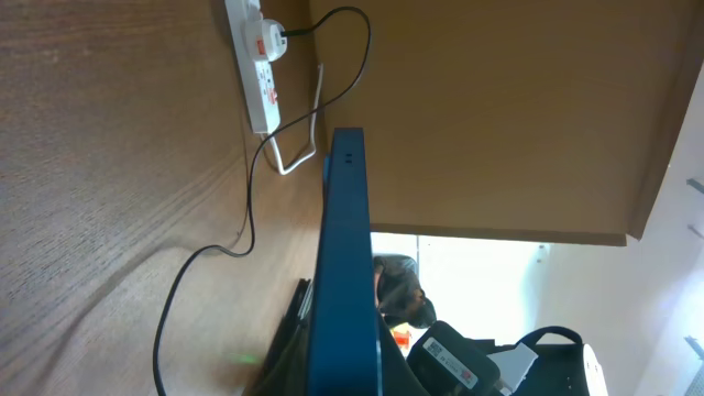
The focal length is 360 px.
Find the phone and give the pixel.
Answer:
(342,242)

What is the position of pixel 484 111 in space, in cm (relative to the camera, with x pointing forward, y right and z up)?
(83.8, 31.0, 20.5)

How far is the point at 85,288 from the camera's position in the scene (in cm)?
25.9

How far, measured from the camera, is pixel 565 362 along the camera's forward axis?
242 mm

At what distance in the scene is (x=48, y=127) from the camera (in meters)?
0.23

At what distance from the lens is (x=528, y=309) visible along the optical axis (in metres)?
3.13

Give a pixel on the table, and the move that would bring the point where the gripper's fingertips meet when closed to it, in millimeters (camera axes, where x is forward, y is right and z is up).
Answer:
[281, 226], offset (537, -126, -15)

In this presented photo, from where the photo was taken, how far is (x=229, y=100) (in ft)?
1.50

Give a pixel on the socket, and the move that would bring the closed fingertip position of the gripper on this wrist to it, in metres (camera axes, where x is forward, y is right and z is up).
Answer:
[261, 67], offset (0.400, -0.126, 0.216)

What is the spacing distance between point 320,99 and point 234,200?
0.47 metres

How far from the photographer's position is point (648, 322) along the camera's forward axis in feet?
9.59

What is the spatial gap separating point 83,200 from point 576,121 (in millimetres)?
918

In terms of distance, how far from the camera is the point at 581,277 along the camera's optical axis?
288.5 centimetres

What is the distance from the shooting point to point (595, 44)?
737mm

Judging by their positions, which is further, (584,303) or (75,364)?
(584,303)

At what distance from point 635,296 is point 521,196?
2776 mm

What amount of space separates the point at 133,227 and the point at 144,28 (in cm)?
17.8

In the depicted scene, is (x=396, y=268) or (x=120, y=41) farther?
(x=396, y=268)

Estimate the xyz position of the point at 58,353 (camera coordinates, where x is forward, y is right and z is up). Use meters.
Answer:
(0.241, -0.200, -0.106)

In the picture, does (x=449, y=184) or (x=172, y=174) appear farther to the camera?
(x=449, y=184)
